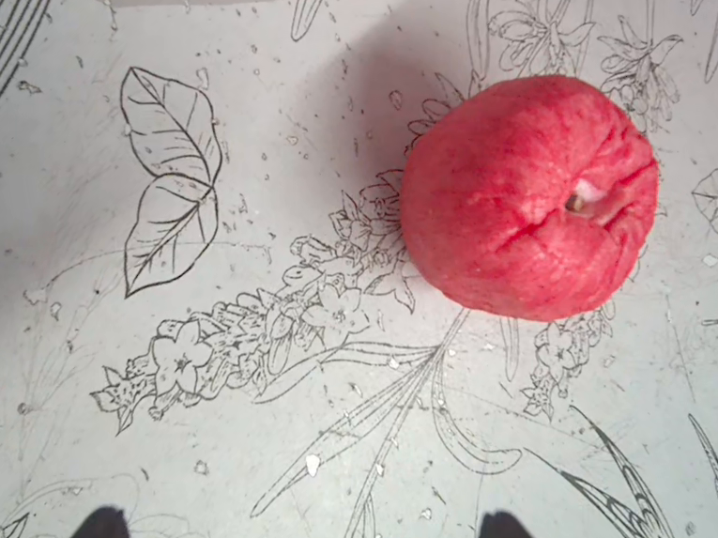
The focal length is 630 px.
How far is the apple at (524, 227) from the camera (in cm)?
16.7
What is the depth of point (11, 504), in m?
0.176
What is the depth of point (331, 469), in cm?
20.8
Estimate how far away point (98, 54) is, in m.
0.195
